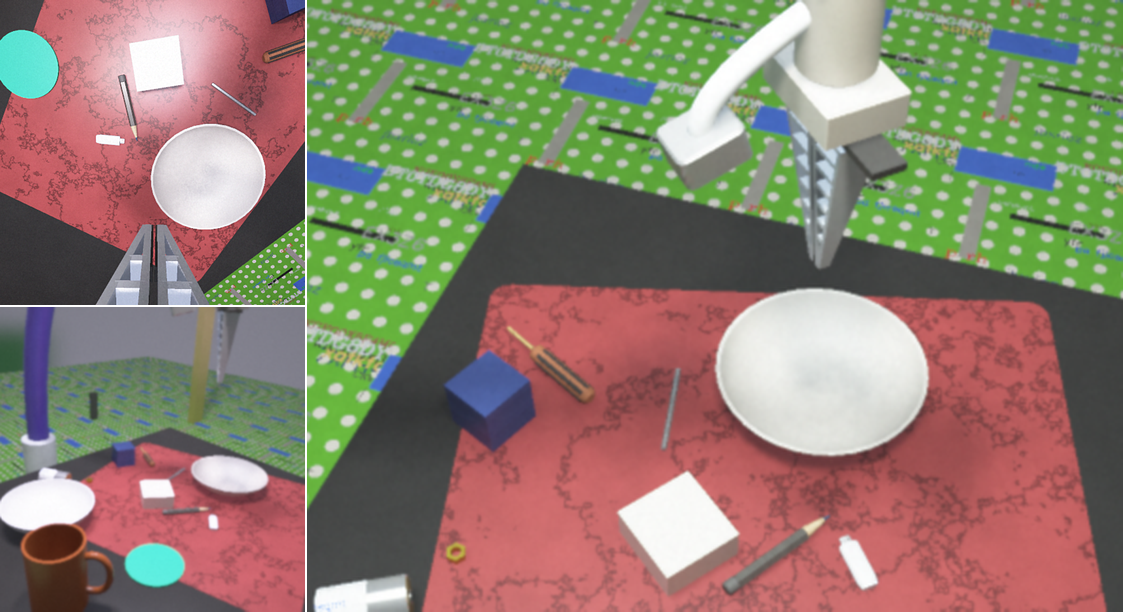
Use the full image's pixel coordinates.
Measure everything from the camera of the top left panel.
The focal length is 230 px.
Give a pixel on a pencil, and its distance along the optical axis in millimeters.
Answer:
[127,104], 345 millimeters

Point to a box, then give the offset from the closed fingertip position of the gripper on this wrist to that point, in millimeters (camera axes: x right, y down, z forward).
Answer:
(157, 63), offset (5, -160, 187)

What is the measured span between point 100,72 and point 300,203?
38.6 cm

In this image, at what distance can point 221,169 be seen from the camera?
1.224 ft

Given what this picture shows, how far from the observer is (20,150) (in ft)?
1.257

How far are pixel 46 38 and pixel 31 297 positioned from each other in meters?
0.482

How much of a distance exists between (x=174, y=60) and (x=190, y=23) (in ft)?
0.205

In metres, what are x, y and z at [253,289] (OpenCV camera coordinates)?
(0.580, 0.788, 1.336)

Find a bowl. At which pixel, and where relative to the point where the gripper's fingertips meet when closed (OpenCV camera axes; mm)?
(208, 177), offset (89, -1, 255)

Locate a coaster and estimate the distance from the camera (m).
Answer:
(27, 64), 0.341 m

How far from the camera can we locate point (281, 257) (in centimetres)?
127.0

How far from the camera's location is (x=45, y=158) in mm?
385

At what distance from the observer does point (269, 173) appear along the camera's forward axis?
14.80 inches

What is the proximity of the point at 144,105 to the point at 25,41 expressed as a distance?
0.191m

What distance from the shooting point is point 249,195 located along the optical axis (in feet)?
1.185

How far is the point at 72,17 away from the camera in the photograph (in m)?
0.325

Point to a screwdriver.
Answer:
(293, 48)

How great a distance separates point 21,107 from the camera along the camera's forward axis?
36.3 centimetres

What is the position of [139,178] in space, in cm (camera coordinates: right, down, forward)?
(-2.2, 4.4, 38.8)

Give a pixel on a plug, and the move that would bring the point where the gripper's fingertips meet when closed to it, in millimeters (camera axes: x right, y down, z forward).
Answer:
[109,139], offset (-68, -60, 241)
